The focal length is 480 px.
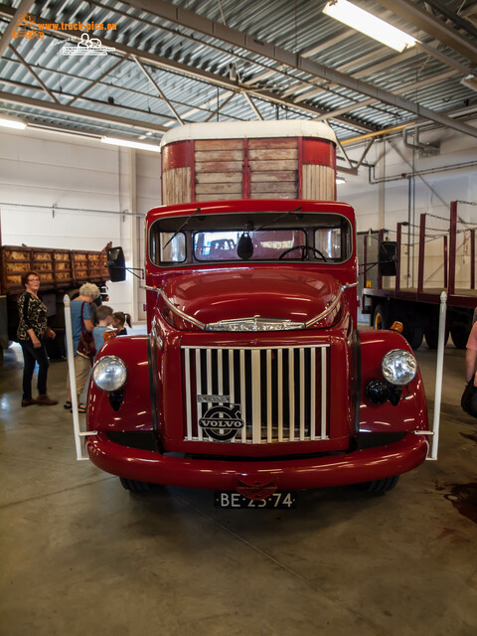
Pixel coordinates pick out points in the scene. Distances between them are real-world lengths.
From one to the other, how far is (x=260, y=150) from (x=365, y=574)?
4180 millimetres

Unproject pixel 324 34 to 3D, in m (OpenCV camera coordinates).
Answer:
(1.58, -5.21, 8.77)

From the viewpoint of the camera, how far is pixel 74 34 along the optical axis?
7918mm

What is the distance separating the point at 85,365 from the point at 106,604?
11.8 ft

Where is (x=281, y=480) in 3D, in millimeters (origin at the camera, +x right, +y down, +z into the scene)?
(232, 872, 2564)

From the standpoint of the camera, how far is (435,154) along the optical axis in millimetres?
14133

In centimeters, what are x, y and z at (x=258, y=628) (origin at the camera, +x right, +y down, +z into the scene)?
(9, 142, 219)

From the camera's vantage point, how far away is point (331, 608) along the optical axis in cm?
230

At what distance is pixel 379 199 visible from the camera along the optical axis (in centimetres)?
1588

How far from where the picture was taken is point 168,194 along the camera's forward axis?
217 inches

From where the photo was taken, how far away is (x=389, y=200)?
51.1ft

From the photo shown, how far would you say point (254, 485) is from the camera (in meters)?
2.56

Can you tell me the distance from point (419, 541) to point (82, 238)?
48.1ft

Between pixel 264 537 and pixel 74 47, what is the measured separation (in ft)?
31.4

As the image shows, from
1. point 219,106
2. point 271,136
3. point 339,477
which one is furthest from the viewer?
point 219,106

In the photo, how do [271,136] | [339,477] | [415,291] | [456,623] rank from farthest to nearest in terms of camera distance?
[415,291] > [271,136] > [339,477] > [456,623]

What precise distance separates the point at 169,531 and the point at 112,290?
14164 mm

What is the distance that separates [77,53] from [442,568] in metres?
10.1

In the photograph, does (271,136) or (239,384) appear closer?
(239,384)

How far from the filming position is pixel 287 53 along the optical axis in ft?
27.9

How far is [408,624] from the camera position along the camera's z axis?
2.20 meters

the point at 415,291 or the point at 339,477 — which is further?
the point at 415,291
